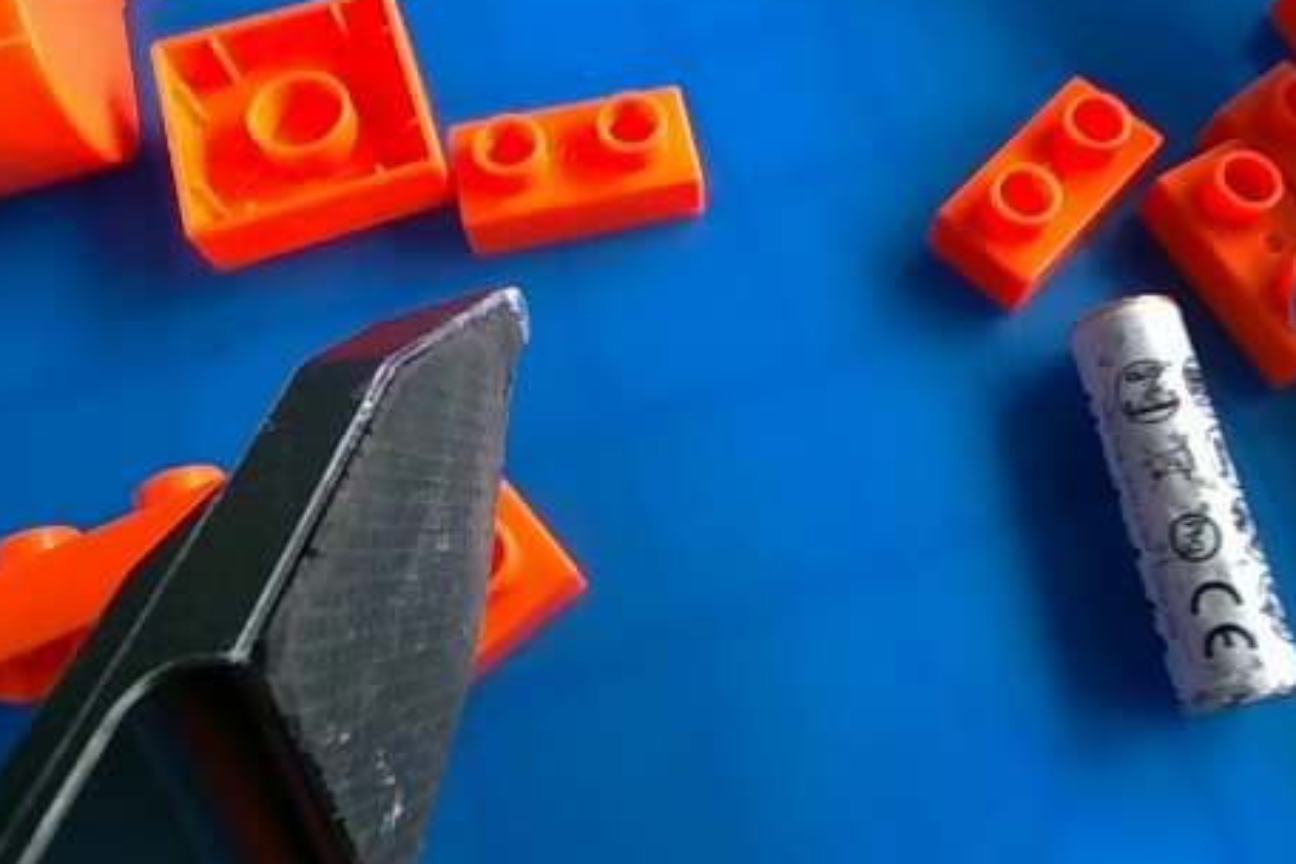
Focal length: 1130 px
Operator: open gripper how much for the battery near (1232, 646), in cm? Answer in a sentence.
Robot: Measured across, the battery near (1232, 646) comes to 1.3 centimeters.
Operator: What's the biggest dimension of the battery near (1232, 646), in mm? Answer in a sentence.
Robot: Judging from the image, the battery near (1232, 646) is about 47 millimeters long.
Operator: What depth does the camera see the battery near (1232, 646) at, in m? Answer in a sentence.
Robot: Measured from the camera, the battery near (1232, 646) is 0.121 meters away.
